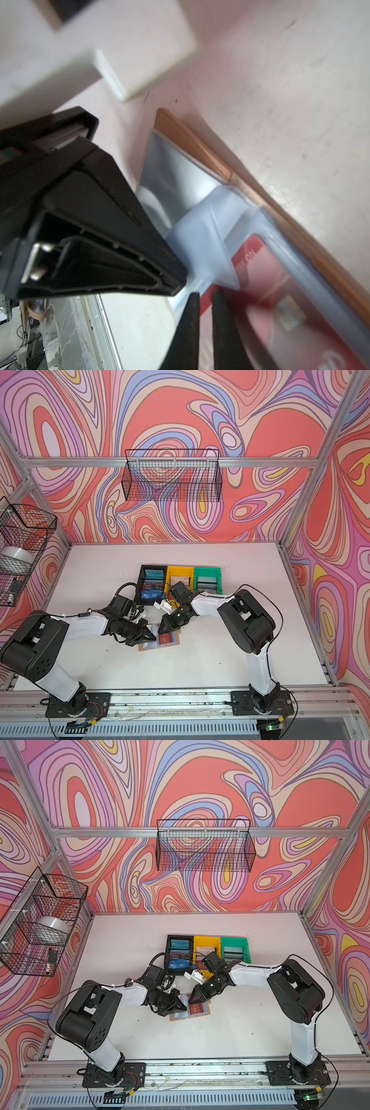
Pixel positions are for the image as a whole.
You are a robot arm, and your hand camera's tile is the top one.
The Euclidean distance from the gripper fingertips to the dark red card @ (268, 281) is 3.2 cm.
